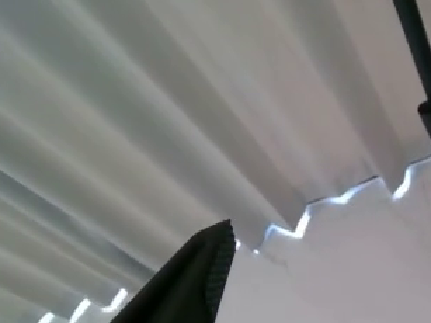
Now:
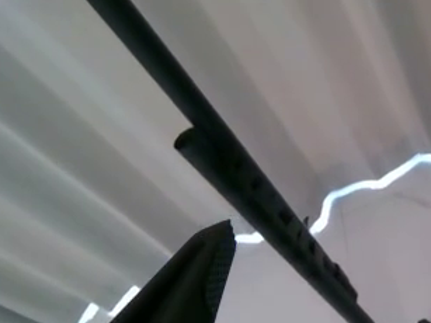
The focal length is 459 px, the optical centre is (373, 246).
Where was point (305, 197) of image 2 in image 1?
[391, 165]
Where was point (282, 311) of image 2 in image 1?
[374, 265]
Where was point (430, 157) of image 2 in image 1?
out of view
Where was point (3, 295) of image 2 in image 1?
[129, 244]
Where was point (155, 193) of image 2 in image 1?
[265, 159]
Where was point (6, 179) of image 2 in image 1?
[154, 142]
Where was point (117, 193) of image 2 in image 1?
[237, 157]
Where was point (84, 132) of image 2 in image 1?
[218, 104]
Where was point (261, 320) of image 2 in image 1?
[355, 273]
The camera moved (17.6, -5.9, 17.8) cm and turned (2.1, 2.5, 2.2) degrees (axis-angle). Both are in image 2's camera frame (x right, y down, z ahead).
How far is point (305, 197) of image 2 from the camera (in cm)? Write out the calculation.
Same point in image 1: (391, 165)
Lens distortion: small
Corrected for the turn = (391, 165) rotated by (-2.1, -2.5, -2.2) degrees = (368, 182)
Shift in x = 368 - 305 = 63 px
Pixels from centre = 368 - 373 = -5 px
Depth = (focal length * move right - pixels from centre * move ahead) / shift = (459 * 17.6 - (-5) * 17.8) / 63 = (8078.4 - (-89)) / 63 = 8167.4 / 63 = 129.6 cm
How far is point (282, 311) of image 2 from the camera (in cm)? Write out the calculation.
Same point in image 1: (374, 265)
Lens distortion: small
Corrected for the turn = (374, 265) rotated by (-2.1, -2.5, -2.2) degrees = (355, 282)
Shift in x = 355 - 282 = 73 px
Pixels from centre = 355 - 373 = -18 px
Depth = (focal length * move right - pixels from centre * move ahead) / shift = (459 * 17.6 - (-18) * 17.8) / 73 = (8078.4 - (-320.4)) / 73 = 8398.8 / 73 = 115.1 cm
